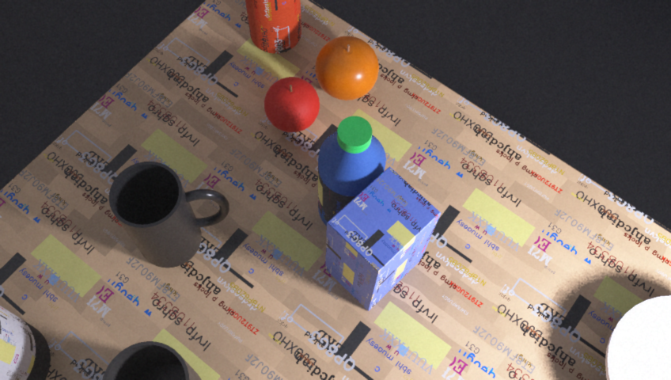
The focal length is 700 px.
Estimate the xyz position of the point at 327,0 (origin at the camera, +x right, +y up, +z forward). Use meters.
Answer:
(-0.022, 0.557, 2.050)

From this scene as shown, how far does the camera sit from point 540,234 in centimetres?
74.7

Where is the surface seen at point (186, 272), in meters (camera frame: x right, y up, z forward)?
(-0.154, -0.085, 0.721)

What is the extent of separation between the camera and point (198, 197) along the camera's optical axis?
65.0cm

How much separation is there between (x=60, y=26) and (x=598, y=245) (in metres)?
1.72

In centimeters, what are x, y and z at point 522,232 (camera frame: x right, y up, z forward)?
(20.0, -4.5, 74.8)

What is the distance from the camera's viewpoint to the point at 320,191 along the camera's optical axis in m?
0.69

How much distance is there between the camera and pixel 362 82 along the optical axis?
2.506 ft

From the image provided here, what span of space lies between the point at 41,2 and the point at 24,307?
1.57 metres

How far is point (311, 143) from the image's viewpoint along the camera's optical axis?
0.79 metres

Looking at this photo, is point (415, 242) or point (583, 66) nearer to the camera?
point (415, 242)

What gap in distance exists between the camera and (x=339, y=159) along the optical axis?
0.62 metres

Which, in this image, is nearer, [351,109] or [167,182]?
[167,182]

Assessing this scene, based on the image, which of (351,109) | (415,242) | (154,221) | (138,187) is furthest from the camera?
(351,109)

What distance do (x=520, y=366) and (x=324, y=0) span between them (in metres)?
1.56

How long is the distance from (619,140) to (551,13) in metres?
0.44

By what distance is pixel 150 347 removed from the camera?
0.61 metres

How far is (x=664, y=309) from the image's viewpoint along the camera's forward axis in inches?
26.92

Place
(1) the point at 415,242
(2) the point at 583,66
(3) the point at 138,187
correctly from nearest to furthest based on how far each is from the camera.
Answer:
(1) the point at 415,242, (3) the point at 138,187, (2) the point at 583,66

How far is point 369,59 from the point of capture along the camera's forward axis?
0.76 metres

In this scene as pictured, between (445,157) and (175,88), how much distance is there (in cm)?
32.1

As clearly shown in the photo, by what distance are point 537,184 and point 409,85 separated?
7.33 inches
